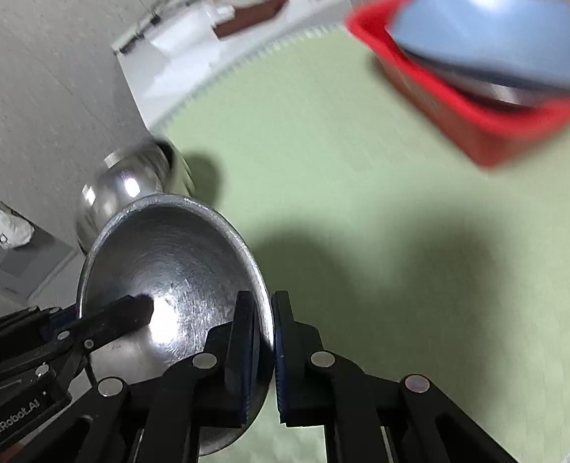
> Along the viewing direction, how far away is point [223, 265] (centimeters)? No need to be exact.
13 centimeters
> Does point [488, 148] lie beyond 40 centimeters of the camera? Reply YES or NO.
NO
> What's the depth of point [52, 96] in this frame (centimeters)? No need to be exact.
116 centimeters
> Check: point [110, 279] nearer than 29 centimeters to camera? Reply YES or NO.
YES
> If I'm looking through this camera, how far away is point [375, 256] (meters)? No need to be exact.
0.21 meters
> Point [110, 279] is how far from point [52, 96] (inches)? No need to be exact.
67 inches
